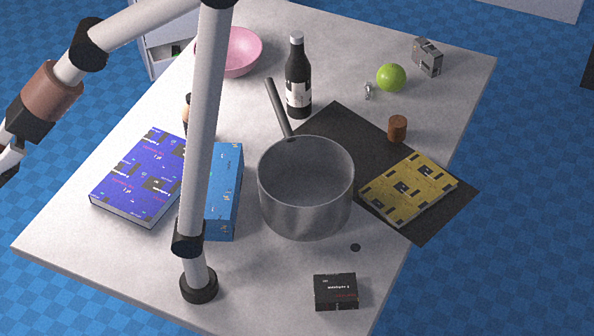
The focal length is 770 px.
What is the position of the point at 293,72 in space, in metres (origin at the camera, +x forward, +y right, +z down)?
(1.725, -0.007, -0.214)

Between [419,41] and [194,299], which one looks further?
[419,41]

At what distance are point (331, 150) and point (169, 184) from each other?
14.12 inches

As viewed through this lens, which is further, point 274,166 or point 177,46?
point 177,46

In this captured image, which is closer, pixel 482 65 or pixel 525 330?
pixel 482 65

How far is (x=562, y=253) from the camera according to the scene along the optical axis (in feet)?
7.854

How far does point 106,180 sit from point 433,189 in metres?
0.708

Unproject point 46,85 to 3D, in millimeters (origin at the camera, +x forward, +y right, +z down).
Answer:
(1151, -374, -123)

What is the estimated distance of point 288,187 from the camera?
1.684 meters

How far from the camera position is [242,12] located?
211.7 cm

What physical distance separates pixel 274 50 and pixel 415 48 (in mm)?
365

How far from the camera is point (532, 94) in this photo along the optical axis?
9.442 feet

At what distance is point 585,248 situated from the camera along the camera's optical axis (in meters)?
2.406

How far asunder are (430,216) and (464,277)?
0.788 m

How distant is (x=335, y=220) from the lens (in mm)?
1566

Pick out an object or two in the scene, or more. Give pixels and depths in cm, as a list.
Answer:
- box (426, 57): 189.4 cm
- bottle (298, 79): 173.5 cm

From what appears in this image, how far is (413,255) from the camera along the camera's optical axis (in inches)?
94.64

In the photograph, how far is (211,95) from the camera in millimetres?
1103
